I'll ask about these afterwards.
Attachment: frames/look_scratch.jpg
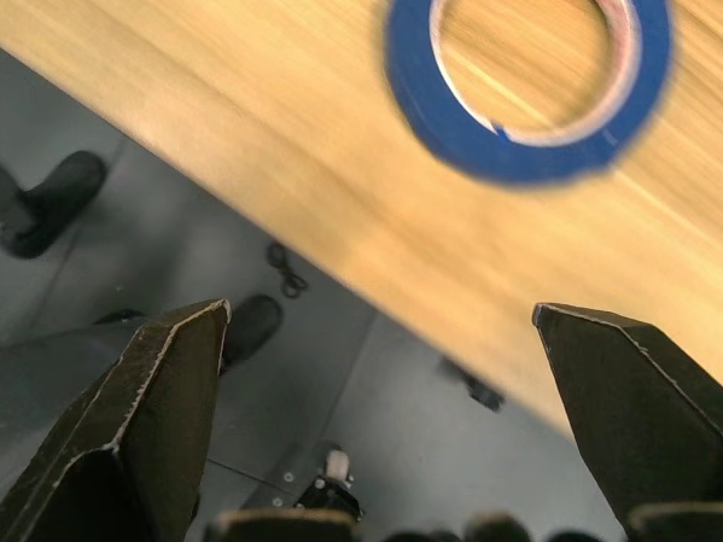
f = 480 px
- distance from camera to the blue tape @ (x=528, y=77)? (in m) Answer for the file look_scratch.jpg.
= 0.199
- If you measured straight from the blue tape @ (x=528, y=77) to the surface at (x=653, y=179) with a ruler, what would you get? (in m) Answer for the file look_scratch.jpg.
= 0.070
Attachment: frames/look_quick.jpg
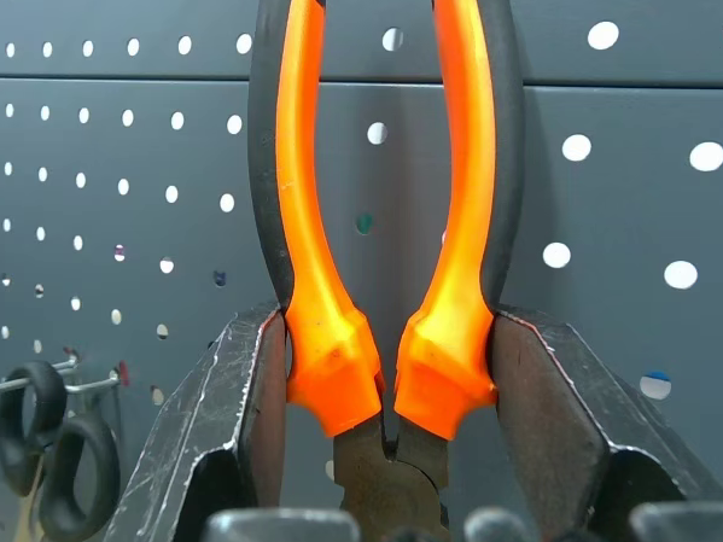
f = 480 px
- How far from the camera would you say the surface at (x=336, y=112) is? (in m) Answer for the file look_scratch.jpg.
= 0.185
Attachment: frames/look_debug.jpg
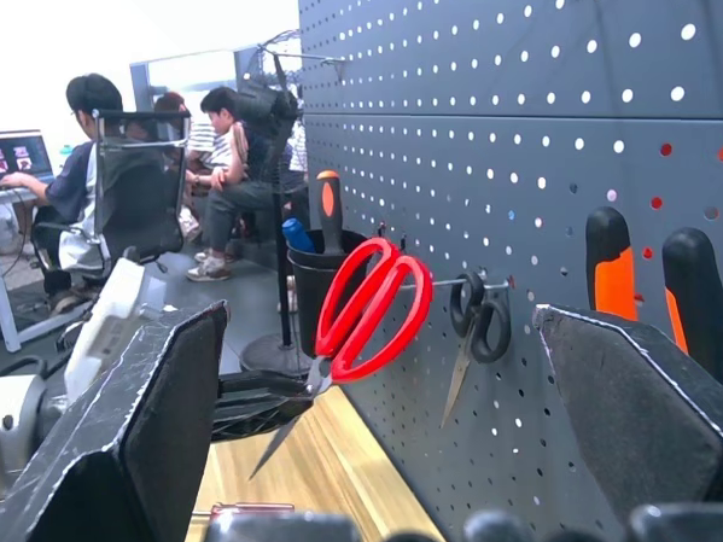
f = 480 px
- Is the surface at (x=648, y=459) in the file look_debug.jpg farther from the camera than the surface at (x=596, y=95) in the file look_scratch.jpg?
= no
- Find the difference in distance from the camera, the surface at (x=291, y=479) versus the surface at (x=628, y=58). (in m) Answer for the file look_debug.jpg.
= 0.317
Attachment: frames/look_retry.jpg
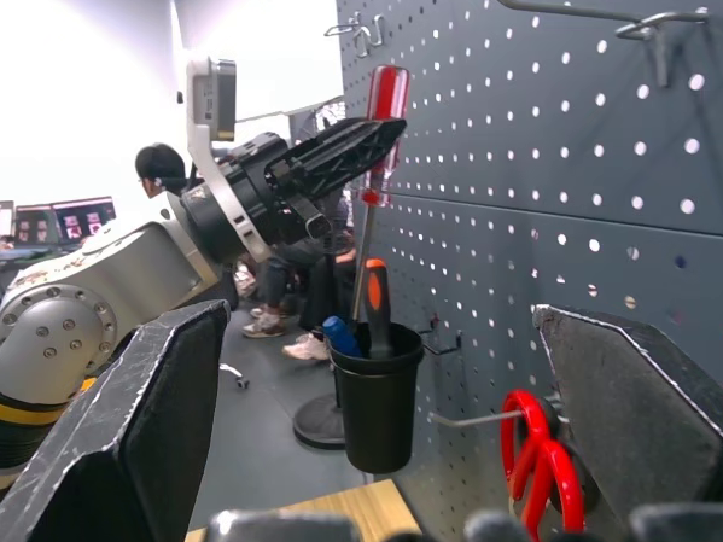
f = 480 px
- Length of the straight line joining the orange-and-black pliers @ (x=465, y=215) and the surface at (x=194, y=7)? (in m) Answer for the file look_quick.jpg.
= 0.129
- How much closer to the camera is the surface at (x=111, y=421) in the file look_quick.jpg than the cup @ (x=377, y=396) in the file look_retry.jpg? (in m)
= 0.217
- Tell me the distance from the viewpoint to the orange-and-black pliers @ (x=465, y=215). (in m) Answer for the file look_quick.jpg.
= 0.083
